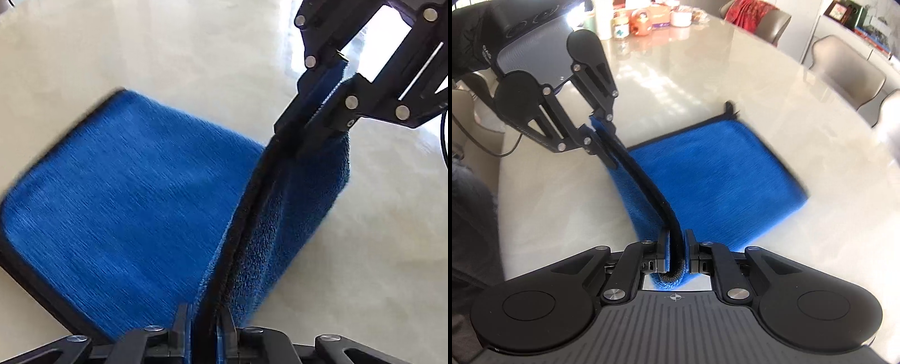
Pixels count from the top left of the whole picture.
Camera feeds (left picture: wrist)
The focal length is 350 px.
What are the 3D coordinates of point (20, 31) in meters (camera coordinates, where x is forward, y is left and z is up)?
(0.459, 0.311, 0.249)

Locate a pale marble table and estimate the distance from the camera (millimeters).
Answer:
(154, 29), 417 millimeters

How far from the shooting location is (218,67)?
357 mm

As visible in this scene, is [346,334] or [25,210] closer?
[346,334]

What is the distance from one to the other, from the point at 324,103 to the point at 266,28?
0.274 metres

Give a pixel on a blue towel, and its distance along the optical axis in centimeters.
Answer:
(125, 196), 24.3 centimeters

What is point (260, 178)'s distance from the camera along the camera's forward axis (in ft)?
0.560

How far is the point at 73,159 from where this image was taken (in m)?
0.269

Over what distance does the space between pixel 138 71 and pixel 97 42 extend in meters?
0.101

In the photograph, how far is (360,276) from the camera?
214mm

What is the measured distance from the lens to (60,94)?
337 mm

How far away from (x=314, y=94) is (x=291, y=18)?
12.15 inches

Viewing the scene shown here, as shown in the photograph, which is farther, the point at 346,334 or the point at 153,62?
the point at 153,62

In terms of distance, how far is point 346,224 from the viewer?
0.786 feet

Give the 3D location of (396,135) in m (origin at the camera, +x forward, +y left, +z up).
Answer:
(0.298, -0.158, 0.046)

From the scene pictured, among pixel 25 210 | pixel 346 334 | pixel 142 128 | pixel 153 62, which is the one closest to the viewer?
pixel 346 334

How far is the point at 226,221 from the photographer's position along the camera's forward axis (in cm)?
23.2

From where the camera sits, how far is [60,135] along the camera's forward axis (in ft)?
0.969

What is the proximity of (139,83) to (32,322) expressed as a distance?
0.243 meters
